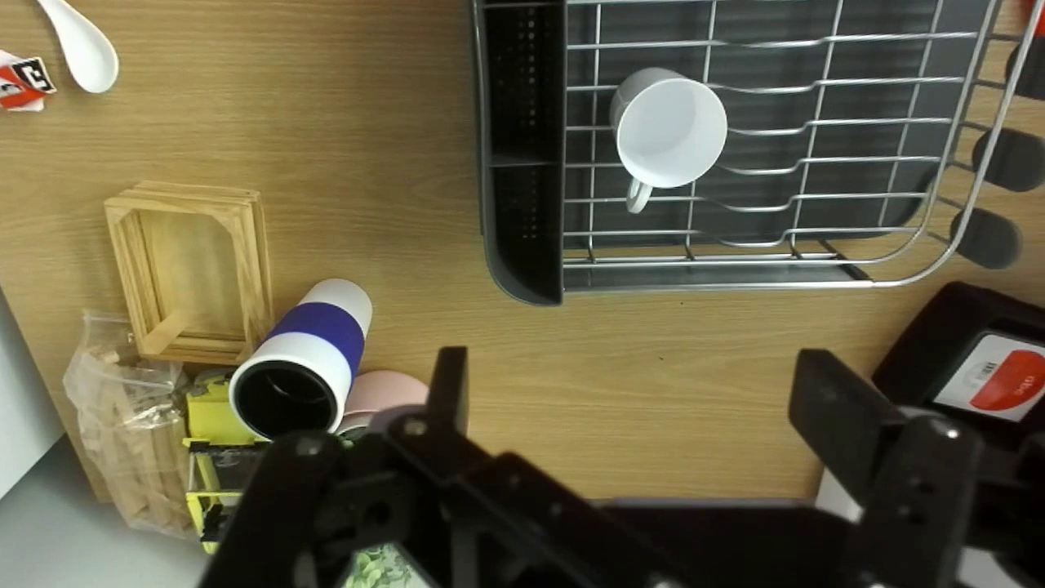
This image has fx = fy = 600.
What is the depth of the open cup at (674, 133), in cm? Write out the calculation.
Real span ≈ 7.5 cm
Endpoints: (616, 145), (727, 123)
Span in the image = √((727 − 616)² + (145 − 123)²) = 113 px
Distance = focal length × real span / span in the image = 600 × 7.5 / 113 = 39.8 cm
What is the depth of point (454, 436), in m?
0.113
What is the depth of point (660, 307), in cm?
62.4
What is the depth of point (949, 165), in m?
0.488
